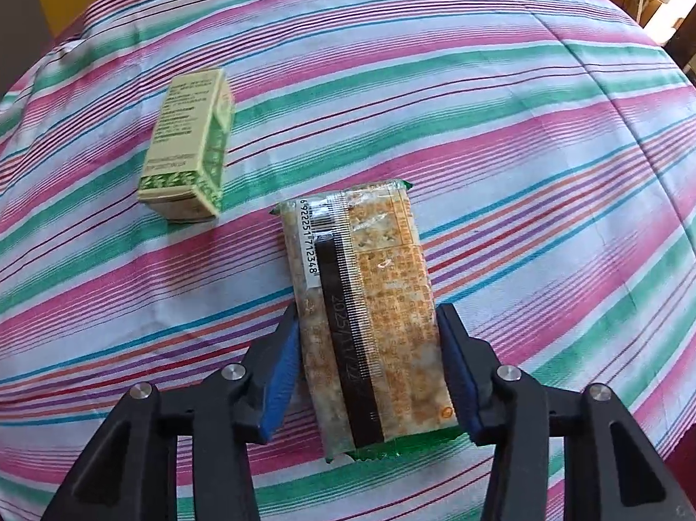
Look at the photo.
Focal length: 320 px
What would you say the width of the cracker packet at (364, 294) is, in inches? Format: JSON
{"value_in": 1.8}
